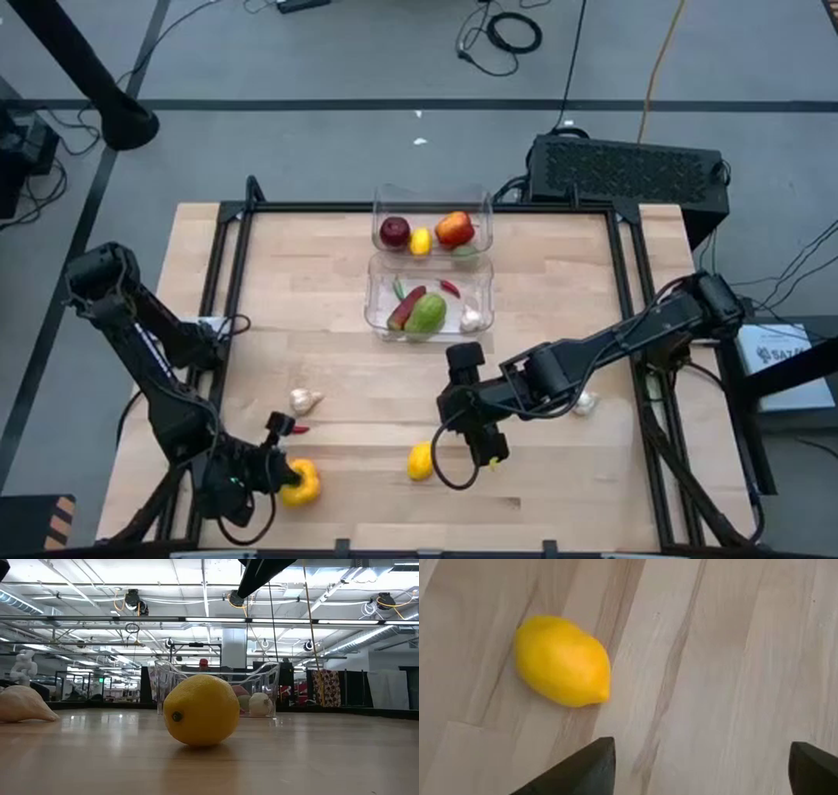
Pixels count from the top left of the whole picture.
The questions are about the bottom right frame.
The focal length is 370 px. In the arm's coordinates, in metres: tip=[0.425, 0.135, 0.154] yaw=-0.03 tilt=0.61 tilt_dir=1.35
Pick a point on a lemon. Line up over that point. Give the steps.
Lemon: at (563, 661)
Spot straight below the gripper: (658, 769)
Error right in the image ≈ -0.062 m
Error up in the image ≈ 0.061 m
Image right, in the arm's axes = (cos(yaw), sin(yaw)) = (cos(-0.03), sin(-0.03)) = (1.000, -0.030)
Image up, in the arm's axes = (-sin(yaw), cos(yaw)) = (0.030, 1.000)
Move = error right * image right + error up * image up = -0.062 * (1.000, -0.030) + 0.061 * (0.030, 1.000) = (-0.060, 0.063) m
Goal = tip + move = (0.425, 0.135) + (-0.060, 0.063) = (0.365, 0.198) m
Length of the move = sqrt((-0.060)^2 + 0.063^2) = 0.087 m
Lined up already (within 0.02 m)? 0.087 >= 0.02, so no
